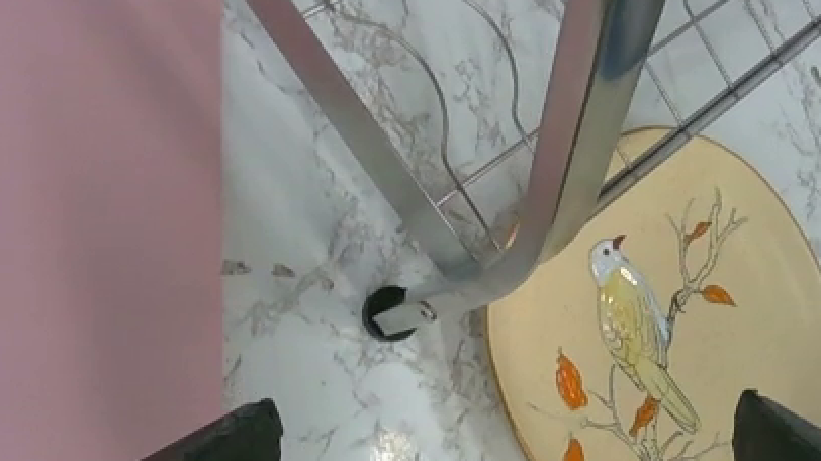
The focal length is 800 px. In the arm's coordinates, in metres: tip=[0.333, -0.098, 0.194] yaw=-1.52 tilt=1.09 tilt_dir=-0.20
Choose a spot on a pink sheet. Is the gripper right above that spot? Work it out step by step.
Pink sheet: pixel (37, 134)
Where the gripper would land: (303, 427)
Error right in the picture ≈ -0.100 m
Error up in the picture ≈ 0.103 m
Picture right, in the arm's axes = (cos(yaw), sin(yaw)) = (cos(-1.52), sin(-1.52)) = (0.051, -0.999)
Picture up, in the arm's axes = (-sin(yaw), cos(yaw)) = (0.999, 0.051)
Move = error right × picture right + error up × picture up = -0.100 × (0.051, -0.999) + 0.103 × (0.999, 0.051) = (0.098, 0.105) m
Goal = tip + move = (0.333, -0.098) + (0.098, 0.105) = (0.431, 0.007) m
Length of the move = √(0.098² + 0.105²) = 0.144 m
Lined up (within 0.02 m)? 0.144 ≥ 0.02, so no
